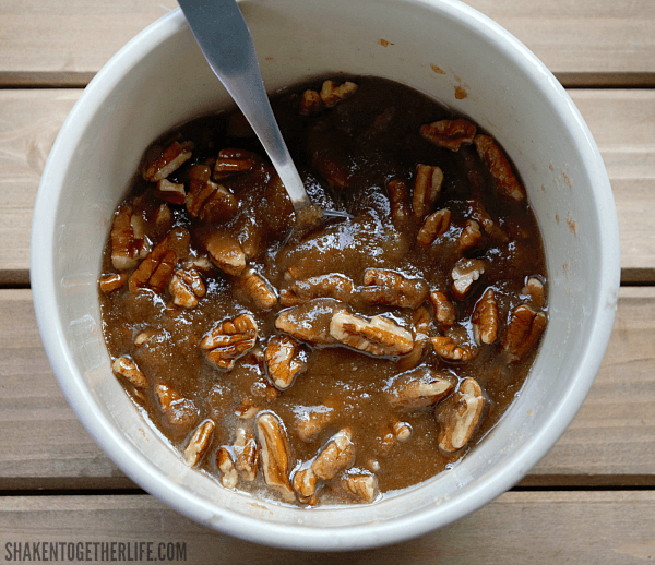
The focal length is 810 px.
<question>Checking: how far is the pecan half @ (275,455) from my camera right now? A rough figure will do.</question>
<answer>10 inches.</answer>
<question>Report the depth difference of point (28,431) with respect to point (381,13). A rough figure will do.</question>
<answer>2 inches.</answer>
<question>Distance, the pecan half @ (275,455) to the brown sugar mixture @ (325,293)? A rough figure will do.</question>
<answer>2 inches.</answer>
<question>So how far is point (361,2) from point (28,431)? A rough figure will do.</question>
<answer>7 inches.</answer>
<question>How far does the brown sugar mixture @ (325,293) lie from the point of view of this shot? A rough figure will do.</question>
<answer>10 inches.</answer>
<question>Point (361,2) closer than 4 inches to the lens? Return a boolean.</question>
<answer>False</answer>
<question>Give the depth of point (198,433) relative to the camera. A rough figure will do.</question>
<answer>10 inches.</answer>
